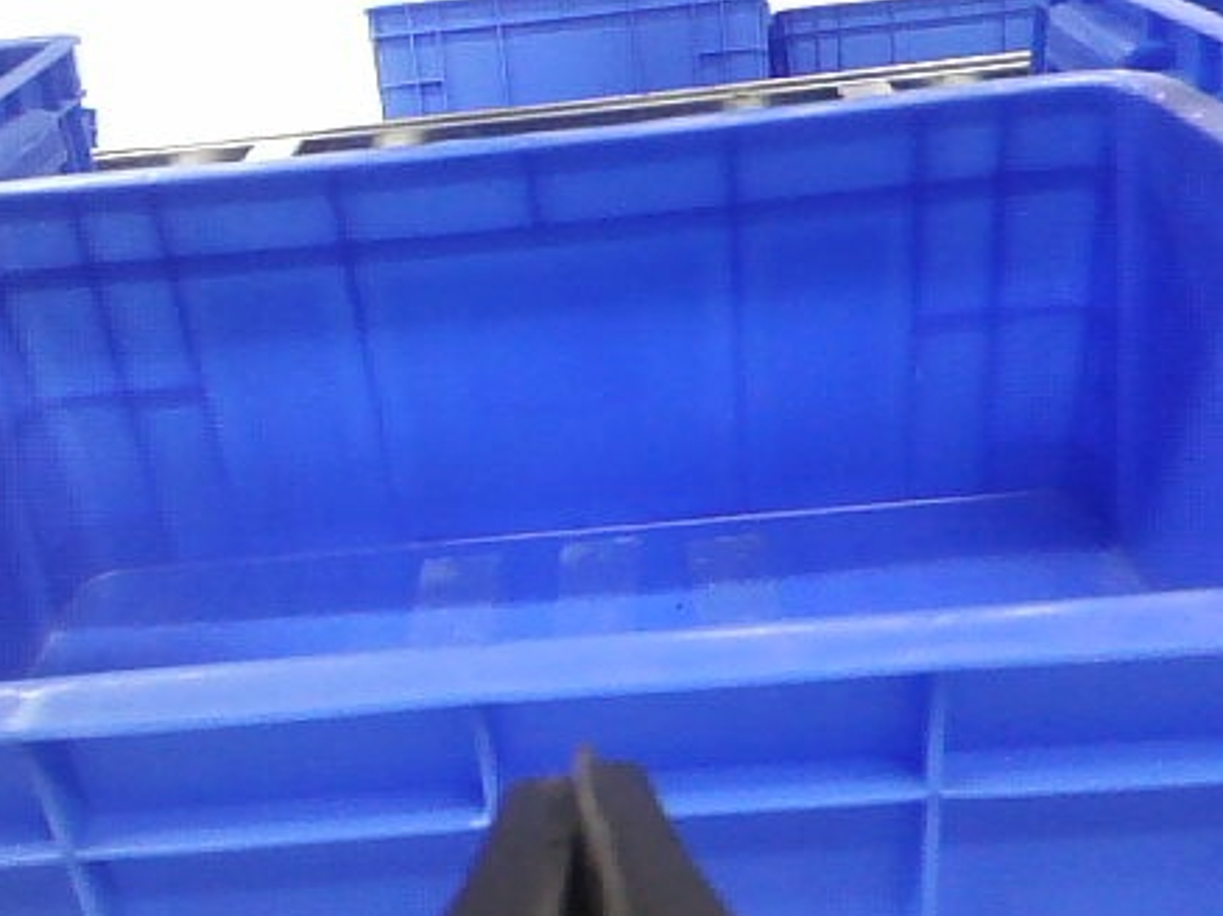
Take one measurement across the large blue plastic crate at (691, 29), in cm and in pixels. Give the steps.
Actual size ~ 39.6 cm
Edge pixels: (377, 64), (765, 22)
Size in pixels = sqrt((765 - 377)**2 + (64 - 22)**2) = 390 px
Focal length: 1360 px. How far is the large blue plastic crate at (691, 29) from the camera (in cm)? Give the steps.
Distance = focal length * actual size / size in pixels = 1360 * 39.6 / 390 = 138.1 cm
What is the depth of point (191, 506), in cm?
53.3
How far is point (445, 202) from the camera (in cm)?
47.5
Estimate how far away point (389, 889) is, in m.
0.221
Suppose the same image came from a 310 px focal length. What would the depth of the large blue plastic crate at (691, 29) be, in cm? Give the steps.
Distance = focal length * actual size / size in pixels = 310 * 39.6 / 390 = 31.5 cm
